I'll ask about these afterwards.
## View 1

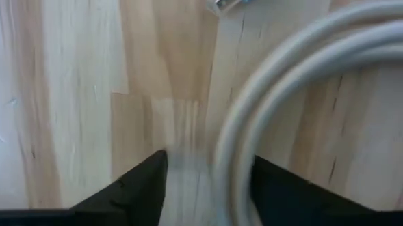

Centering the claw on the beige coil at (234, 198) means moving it 1.1cm right and 0.6cm down.
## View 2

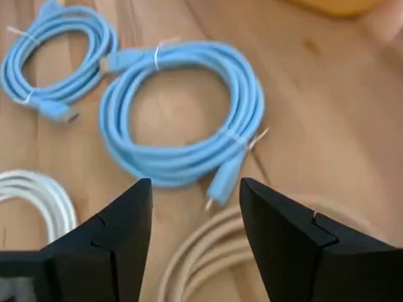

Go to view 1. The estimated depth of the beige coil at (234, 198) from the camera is 9.4cm.
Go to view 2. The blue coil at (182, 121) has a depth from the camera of 23.0cm.
